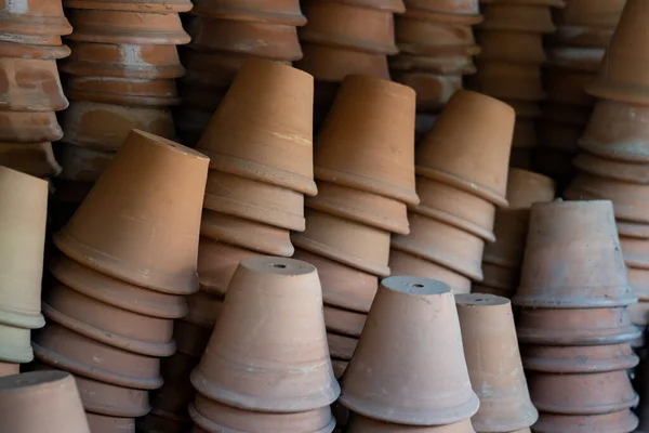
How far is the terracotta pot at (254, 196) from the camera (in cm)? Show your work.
Edges: (205, 188), (304, 213)
Real size ≈ 22.1 cm
Apparent size = √((304 - 205)² + (213 - 188)²) = 102 px
Focal length ≈ 1020 px
Depth = focal length · real size / apparent size = 1020 · 22.1 / 102 = 221.0 cm
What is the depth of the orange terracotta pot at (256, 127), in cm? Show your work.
Edges: (256, 59), (256, 180)
Real size ≈ 26.8 cm
Apparent size = 180 - 59 = 121 px
Depth = focal length · real size / apparent size = 1020 · 26.8 / 121 = 225.9 cm
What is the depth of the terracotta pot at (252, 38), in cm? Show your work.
Edges: (189, 31), (300, 45)
Real size ≈ 27.4 cm
Apparent size = √((300 - 189)² + (45 - 31)²) = 112 px
Depth = focal length · real size / apparent size = 1020 · 27.4 / 112 = 249.5 cm
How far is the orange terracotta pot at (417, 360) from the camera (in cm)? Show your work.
Edges: (409, 276), (409, 426)
Real size ≈ 29.7 cm
Apparent size = 426 - 276 = 150 px
Depth = focal length · real size / apparent size = 1020 · 29.7 / 150 = 202.0 cm
